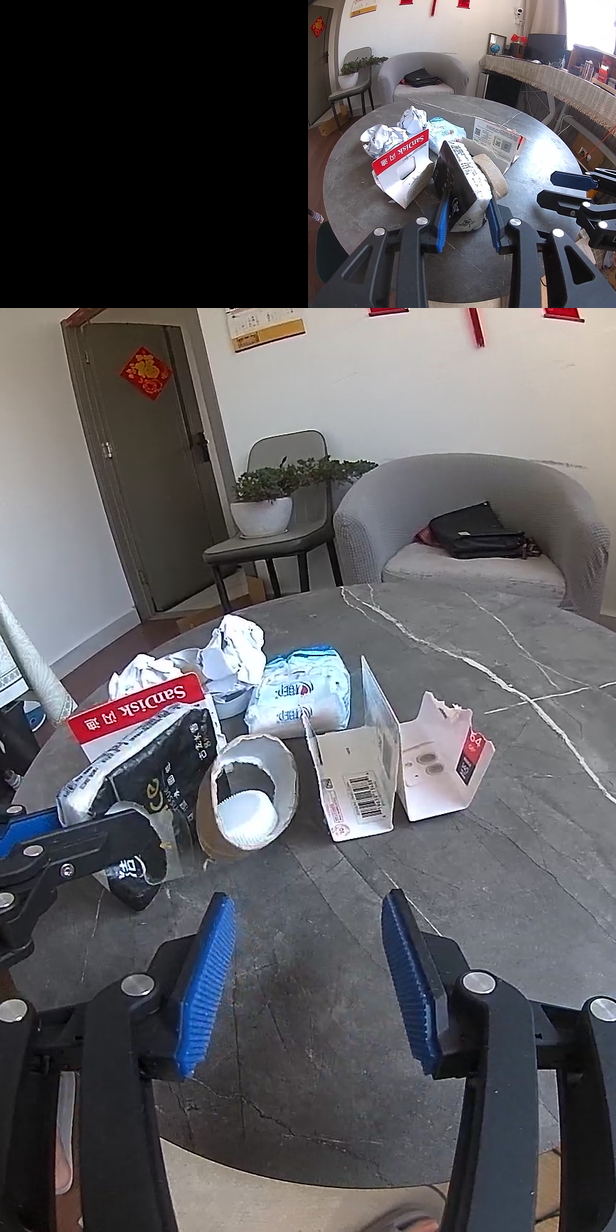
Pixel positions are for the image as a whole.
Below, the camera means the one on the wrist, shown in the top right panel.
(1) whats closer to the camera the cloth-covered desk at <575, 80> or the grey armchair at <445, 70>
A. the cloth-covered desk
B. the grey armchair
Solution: A
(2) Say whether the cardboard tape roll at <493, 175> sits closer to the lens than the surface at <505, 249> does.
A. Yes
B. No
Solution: B
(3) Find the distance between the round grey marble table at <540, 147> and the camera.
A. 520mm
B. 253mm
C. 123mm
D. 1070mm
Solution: B
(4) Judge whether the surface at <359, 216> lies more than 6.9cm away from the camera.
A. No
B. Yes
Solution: B
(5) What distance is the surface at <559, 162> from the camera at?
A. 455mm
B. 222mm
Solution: B
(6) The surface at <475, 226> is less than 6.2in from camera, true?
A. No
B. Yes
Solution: B
